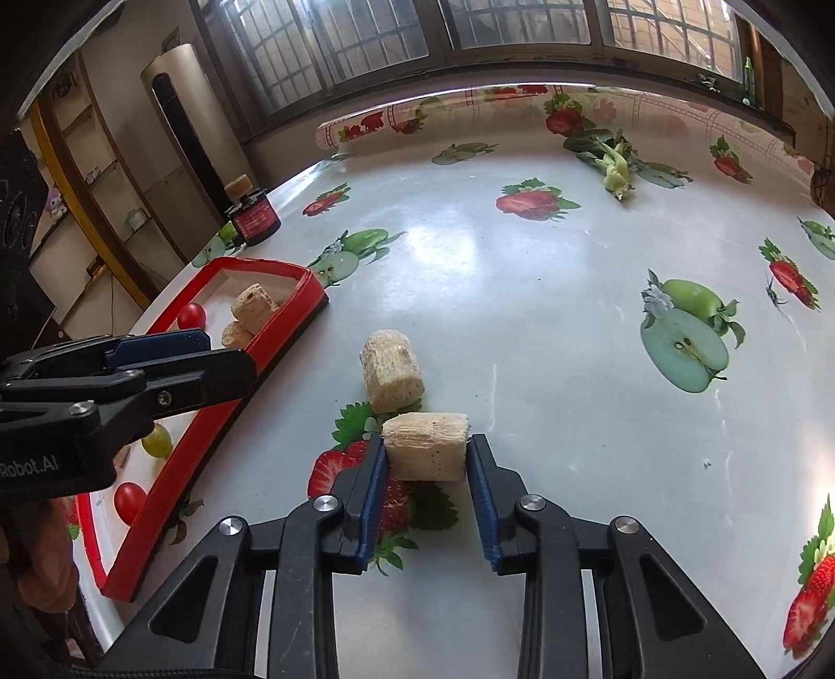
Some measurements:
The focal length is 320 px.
Q1. Moving the beige rough chunk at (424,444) toward the tomato at (192,317): is that a move to the left or to the right in this view?
A) left B) right
A1. A

Q2. Which direction, right or left, would a robot push the red-rimmed tray at (172,482) to get it to the beige rough chunk?
A) left B) right
A2. B

Q3. Quick check: is the beige rough chunk more than 5 cm wide?
A) No B) Yes
A3. A

